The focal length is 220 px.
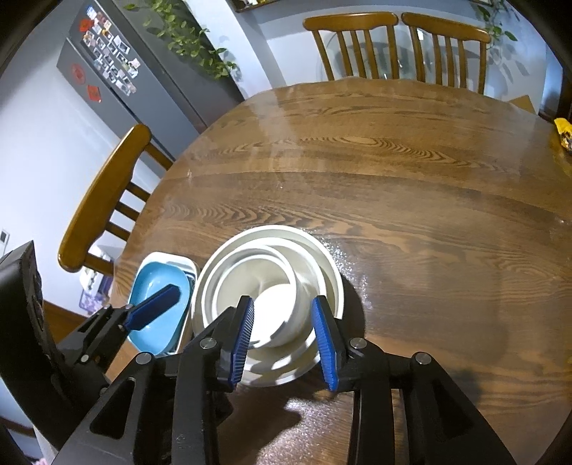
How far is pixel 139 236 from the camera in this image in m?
0.396

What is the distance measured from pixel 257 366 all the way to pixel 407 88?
1.781 ft

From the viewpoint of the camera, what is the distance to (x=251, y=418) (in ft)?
0.585

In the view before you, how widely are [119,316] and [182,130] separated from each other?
1.251m

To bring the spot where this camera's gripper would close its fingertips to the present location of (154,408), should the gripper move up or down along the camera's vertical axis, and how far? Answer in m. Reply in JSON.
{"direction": "down", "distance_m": 0.021}

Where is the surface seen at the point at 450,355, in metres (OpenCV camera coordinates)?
(0.156, 0.104, 0.143)

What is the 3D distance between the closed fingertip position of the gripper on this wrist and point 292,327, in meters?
0.030

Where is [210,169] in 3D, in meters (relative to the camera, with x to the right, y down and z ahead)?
(-0.144, -0.148, 0.399)

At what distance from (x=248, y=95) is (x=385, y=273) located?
1.450 metres

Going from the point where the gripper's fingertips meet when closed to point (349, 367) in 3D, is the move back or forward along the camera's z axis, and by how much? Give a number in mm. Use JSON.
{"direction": "back", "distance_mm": 59}

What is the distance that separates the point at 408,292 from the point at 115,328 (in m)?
0.255

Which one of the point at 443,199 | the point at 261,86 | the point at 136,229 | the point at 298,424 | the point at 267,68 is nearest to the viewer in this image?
the point at 298,424

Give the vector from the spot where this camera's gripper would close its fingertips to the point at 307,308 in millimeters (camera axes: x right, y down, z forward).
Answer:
(16, 11, 32)

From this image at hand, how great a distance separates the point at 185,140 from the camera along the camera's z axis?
113.5 centimetres

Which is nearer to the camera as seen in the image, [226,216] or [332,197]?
[332,197]

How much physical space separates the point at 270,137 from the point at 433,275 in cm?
34.9

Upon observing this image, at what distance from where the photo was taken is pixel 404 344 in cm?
16.7

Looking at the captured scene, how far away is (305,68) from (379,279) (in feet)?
4.580

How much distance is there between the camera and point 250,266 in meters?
0.199

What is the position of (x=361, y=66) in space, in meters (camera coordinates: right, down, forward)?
(0.373, -0.863, 0.757)

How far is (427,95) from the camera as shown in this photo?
0.301 meters

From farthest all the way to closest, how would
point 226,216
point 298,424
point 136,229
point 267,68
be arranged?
point 267,68
point 136,229
point 226,216
point 298,424

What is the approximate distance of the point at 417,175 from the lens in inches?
9.37

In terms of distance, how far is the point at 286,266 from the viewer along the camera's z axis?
161 mm

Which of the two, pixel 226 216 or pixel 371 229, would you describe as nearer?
pixel 371 229

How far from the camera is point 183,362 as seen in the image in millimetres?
66
